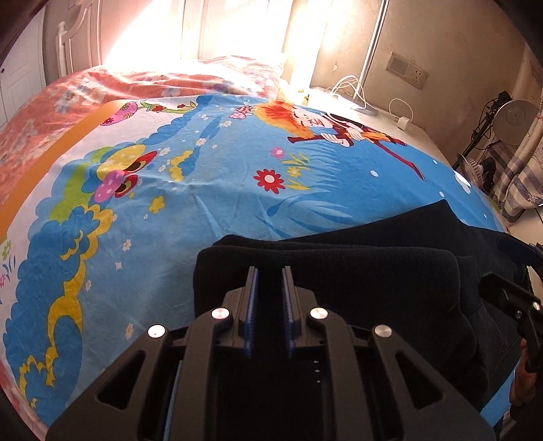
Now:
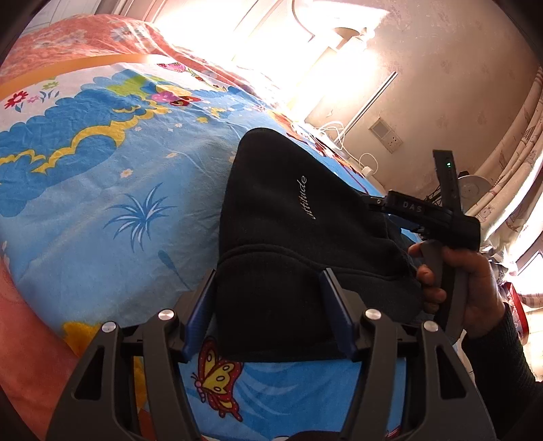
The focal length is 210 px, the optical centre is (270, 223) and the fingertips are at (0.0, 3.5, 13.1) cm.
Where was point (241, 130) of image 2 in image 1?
[211, 195]
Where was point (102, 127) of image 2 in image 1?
[60, 301]
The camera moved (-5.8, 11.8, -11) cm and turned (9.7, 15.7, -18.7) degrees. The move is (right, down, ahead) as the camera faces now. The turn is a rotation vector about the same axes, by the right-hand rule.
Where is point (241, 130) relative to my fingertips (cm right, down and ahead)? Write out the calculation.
Match in image 1: (211, 195)
Lens distortion: small
Corrected for the turn = (211, 195) rotated by (-9.7, -15.7, 18.7) degrees = (153, 200)
Shift in x = 153 - 241 = -88 px
Pixels from centre = 153 - 270 = -117 px
Depth = (focal length × move right - pixels from centre × move ahead) / shift = (210 × (-5.8) - (-117) × (-11)) / (-88) = (-1218 - 1287) / (-88) = -2505 / (-88) = 28.5 cm
Right of the camera ≈ -4.3 cm
Down from the camera ≈ -13.8 cm
Offset = (right, down, depth) - fingertips = (-4.3, -13.8, 28.5) - (0.0, 3.5, 13.1) = (-4.3, -17.3, 15.4) cm
Between the fingers? no
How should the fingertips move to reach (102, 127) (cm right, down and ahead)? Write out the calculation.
Match in image 1: (60, 301)
Lens distortion: too large to triangulate
Depth ≈ 15.2 cm
Right of the camera ≈ -18.0 cm
Down from the camera ≈ -10.3 cm
Offset = (right, down, depth) - fingertips = (-18.0, -10.3, 15.2) - (0.0, 3.5, 13.1) = (-18.0, -13.8, 2.1) cm
Between the fingers? no
